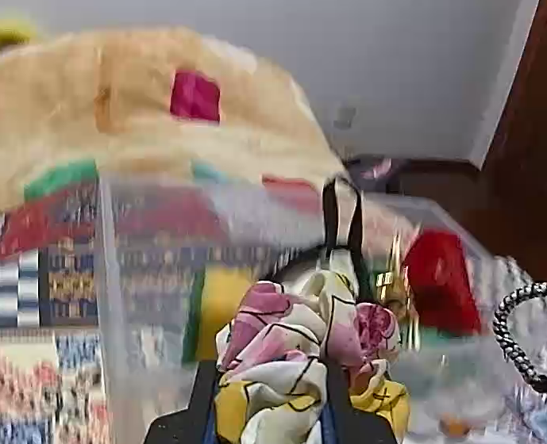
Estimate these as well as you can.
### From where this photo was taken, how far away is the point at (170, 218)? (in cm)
33.5 cm.

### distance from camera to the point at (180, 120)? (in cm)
70.6 cm.

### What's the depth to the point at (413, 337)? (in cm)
28.5 cm.

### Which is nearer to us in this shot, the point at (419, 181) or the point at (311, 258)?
The point at (311, 258).

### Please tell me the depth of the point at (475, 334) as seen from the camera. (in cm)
29.9 cm.

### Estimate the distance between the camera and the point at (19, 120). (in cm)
61.7 cm.

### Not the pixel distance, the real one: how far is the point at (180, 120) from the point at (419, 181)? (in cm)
170.1 cm.

